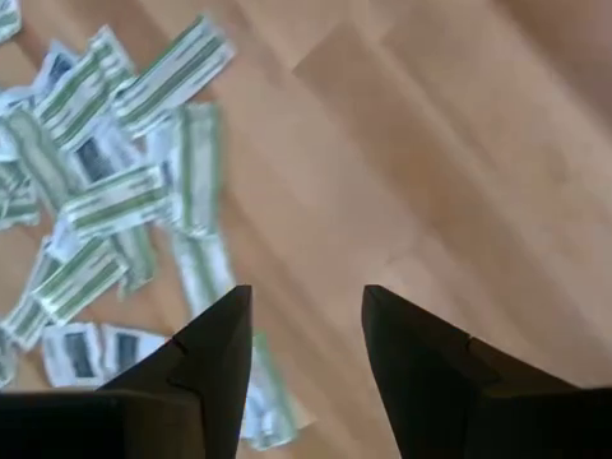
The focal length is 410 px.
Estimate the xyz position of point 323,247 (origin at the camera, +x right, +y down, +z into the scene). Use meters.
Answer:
(0.010, 0.011, 0.248)

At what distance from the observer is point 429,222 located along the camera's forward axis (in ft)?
0.761

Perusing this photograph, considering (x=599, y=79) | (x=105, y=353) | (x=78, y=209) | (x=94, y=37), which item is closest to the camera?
(x=599, y=79)

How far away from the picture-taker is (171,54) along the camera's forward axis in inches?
9.71

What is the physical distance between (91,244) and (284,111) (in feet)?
0.544

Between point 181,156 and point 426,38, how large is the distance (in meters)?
0.154

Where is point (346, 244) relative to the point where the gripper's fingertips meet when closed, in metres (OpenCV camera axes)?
(0.021, -0.010, 0.135)

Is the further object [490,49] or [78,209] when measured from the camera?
[78,209]

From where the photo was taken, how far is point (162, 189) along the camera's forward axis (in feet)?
0.853

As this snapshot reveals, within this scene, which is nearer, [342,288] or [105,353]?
[342,288]

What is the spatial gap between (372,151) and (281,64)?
0.237 feet

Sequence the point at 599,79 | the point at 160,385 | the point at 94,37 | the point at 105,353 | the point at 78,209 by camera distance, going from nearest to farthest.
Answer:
the point at 160,385, the point at 599,79, the point at 94,37, the point at 78,209, the point at 105,353

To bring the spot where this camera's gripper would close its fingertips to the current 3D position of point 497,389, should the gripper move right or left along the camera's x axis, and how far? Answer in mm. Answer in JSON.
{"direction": "right", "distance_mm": 24}

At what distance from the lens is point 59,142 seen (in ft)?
0.897

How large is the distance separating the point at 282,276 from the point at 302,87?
113 mm

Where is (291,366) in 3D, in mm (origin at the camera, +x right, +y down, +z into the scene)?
(-10, 89, 266)

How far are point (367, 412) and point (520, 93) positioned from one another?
20.0 cm

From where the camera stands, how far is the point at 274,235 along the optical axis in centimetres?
25.4

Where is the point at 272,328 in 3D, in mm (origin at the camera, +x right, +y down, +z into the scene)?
(-22, 64, 265)

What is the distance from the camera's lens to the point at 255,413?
0.273 meters

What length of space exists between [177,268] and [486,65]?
215 millimetres

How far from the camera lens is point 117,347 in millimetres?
295

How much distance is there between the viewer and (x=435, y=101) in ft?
0.722

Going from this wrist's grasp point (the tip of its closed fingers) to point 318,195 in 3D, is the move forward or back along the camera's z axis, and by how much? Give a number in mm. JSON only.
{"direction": "forward", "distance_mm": 133}

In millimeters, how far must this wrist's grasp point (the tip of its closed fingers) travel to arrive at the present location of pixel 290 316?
156

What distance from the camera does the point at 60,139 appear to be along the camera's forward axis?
0.895 ft

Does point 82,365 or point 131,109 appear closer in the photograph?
point 131,109
